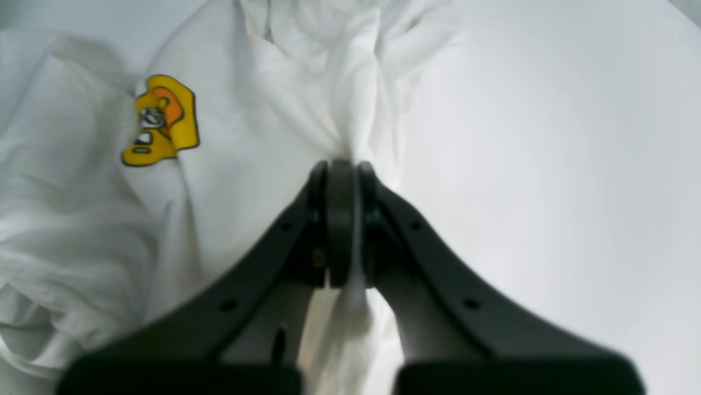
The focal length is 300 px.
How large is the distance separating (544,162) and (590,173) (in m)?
0.048

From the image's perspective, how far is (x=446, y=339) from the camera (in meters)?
0.059

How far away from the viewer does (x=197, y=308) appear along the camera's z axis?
58 mm

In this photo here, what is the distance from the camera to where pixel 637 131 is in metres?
0.296

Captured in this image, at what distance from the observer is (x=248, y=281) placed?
0.065 meters

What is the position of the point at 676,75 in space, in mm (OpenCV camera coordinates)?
(341, -128, 308)

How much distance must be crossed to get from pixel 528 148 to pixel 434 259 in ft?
0.866

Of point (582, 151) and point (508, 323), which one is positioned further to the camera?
point (582, 151)

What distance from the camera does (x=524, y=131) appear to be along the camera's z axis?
0.285 metres

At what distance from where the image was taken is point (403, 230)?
0.082 metres

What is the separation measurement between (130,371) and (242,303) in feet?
0.072

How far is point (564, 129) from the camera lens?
0.289m

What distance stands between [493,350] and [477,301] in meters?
0.012

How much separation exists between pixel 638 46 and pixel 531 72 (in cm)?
13.1

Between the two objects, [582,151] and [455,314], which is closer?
[455,314]

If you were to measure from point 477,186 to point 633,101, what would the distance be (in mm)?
195

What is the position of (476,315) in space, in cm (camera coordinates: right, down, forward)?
(2.3, 2.2, 5.5)

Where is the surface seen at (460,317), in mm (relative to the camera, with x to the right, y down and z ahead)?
(20, 22, 55)

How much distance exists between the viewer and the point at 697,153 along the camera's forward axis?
296 mm

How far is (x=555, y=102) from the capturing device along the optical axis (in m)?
0.292

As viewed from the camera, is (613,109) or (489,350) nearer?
(489,350)
